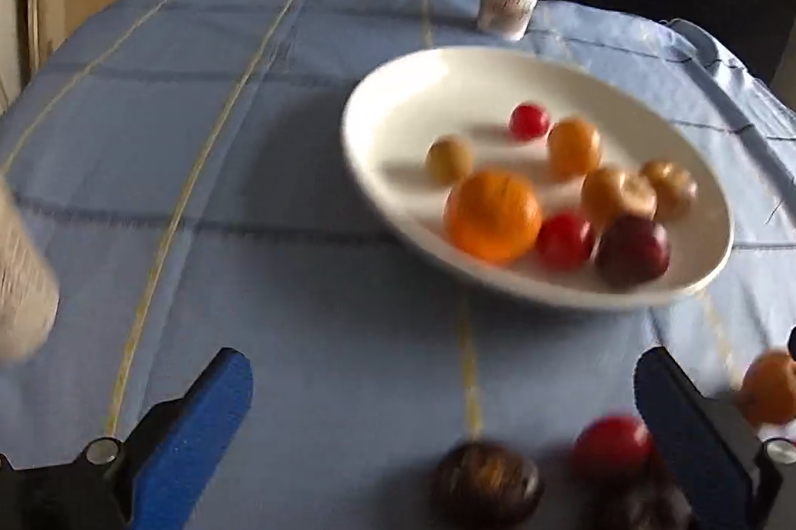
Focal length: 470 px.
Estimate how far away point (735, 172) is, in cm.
38.0
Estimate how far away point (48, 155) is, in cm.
24.2
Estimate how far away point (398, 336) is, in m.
0.213
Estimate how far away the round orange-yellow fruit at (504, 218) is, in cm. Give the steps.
Physical size ≈ 4.6 cm
Opposite edges: (448, 198), (538, 231)
Size in pixels = √((538 − 448)² + (231 − 198)²) = 96 px
Depth = focal length × physical size ÷ size in pixels = 470 × 4.6 ÷ 96 = 22.5 cm
